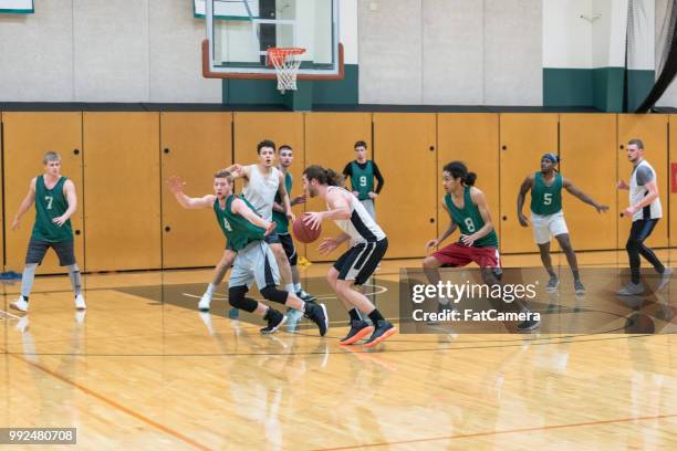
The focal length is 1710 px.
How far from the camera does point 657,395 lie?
35.4 feet

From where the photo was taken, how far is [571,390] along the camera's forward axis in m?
11.0

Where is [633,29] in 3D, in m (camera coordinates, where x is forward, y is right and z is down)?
(30.43, 5.23, -3.49)

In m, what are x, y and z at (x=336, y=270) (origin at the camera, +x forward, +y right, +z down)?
(14.02, -0.01, 0.37)

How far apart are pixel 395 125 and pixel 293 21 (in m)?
3.56

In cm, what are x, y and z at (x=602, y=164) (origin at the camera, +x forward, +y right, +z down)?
(2997, 461, -107)

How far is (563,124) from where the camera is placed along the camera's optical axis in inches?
1159

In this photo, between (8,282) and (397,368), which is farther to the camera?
(8,282)

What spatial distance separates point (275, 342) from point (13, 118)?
1058 centimetres

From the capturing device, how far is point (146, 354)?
45.1 ft

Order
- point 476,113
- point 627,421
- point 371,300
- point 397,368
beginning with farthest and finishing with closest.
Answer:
point 476,113
point 371,300
point 397,368
point 627,421

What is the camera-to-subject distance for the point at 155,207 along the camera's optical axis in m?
25.6

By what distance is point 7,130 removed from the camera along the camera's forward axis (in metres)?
24.0

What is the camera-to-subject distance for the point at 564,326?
51.9 feet

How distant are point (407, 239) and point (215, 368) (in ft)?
51.2

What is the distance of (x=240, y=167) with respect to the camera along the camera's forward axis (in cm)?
1648

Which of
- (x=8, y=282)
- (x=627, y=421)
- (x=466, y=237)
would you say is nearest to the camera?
(x=627, y=421)

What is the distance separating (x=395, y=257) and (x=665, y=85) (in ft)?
18.2

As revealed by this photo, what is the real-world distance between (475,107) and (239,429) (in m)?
20.7

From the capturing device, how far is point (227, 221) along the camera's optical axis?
1471cm

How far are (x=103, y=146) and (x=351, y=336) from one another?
37.8ft

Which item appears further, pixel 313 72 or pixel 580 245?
pixel 580 245

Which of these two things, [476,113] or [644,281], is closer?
[644,281]
